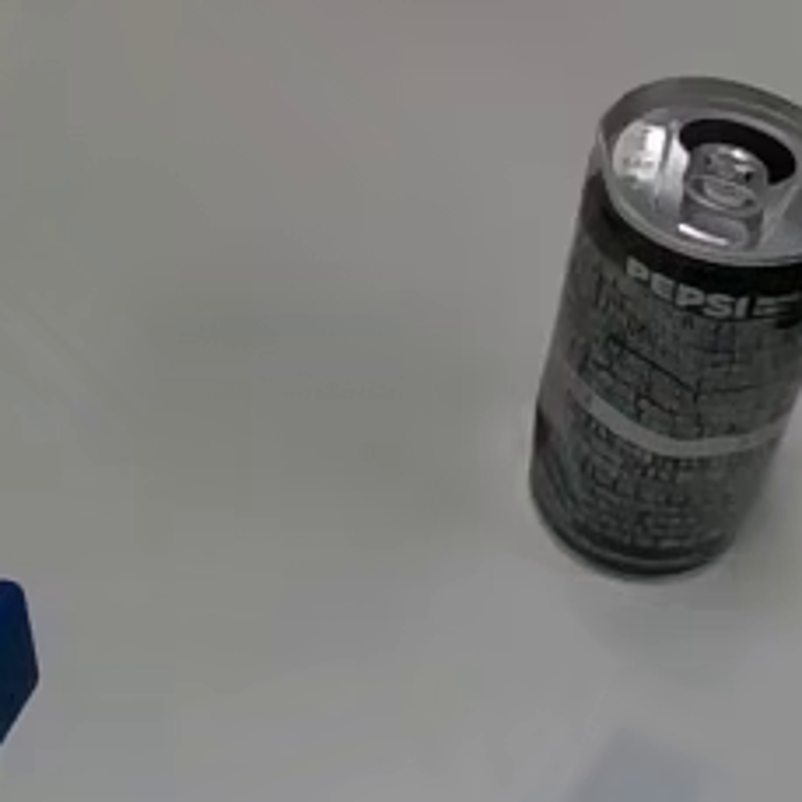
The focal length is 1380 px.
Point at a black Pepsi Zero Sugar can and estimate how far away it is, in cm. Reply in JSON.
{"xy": [705, 267], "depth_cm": 24.5}
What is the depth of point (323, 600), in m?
0.297
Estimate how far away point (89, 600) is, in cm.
28.9
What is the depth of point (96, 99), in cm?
40.7
